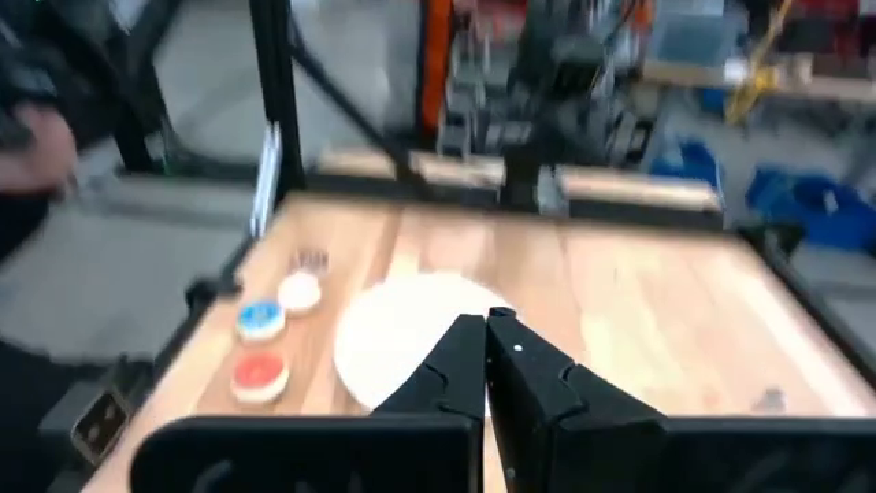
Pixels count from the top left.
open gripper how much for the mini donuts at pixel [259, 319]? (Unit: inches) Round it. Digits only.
2
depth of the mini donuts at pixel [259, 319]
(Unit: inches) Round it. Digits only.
18
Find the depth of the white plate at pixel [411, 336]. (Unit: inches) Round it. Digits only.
18
